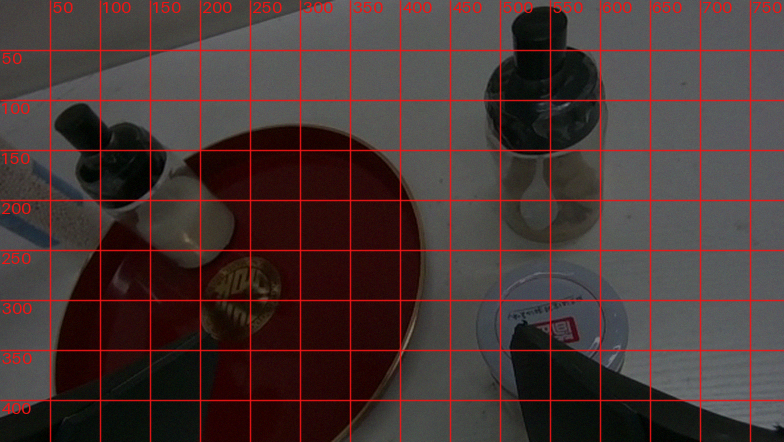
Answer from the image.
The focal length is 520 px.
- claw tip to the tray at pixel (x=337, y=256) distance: 0.237 m
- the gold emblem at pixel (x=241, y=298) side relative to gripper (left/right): Left
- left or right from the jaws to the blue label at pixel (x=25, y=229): Left
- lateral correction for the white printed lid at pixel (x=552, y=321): Right
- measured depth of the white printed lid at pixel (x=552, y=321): 0.215 m
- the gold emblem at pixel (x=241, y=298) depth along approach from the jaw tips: 0.158 m
